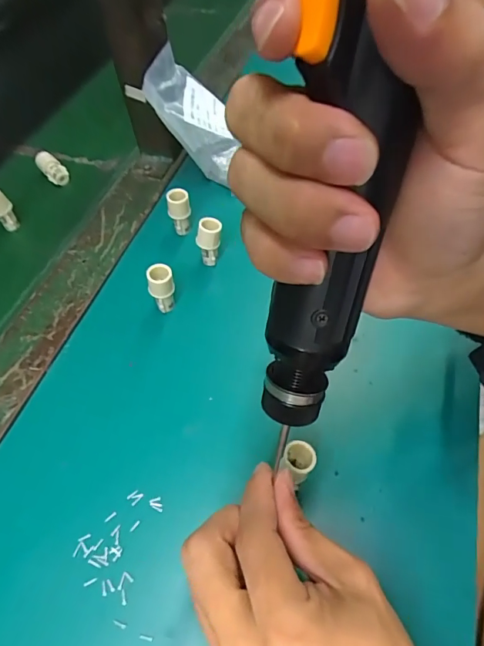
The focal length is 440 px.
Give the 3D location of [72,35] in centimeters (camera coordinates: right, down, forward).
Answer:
(-18.9, -32.1, 49.2)

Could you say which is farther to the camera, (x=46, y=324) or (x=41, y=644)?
(x=46, y=324)

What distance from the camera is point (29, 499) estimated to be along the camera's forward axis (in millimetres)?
276

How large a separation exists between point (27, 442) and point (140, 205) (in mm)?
245

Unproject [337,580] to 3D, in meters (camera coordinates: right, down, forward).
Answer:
(0.039, 0.106, 0.181)

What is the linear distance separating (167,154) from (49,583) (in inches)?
15.48

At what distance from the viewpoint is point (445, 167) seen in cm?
12.6

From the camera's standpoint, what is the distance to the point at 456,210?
0.432 ft

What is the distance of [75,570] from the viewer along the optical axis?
0.256m

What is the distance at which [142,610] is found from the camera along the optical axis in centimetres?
24.4

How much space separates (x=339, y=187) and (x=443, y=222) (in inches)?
1.43

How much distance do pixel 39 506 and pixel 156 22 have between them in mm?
384

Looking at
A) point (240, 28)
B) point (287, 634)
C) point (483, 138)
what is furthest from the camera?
point (240, 28)

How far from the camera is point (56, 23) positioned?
1.587 ft

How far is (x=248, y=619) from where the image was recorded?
16.8 cm

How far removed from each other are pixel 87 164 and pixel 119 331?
24.2 centimetres

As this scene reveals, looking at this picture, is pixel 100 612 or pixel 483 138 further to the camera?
pixel 100 612

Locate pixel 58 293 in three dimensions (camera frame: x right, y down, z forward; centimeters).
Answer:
(-15.5, -2.5, 37.1)

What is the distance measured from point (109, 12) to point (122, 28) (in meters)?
0.014

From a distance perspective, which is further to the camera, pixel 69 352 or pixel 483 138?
pixel 69 352

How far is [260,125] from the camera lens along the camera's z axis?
0.406ft

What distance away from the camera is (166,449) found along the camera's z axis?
0.968 ft

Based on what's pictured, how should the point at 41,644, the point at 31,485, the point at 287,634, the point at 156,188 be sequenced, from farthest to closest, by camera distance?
the point at 156,188 → the point at 31,485 → the point at 41,644 → the point at 287,634
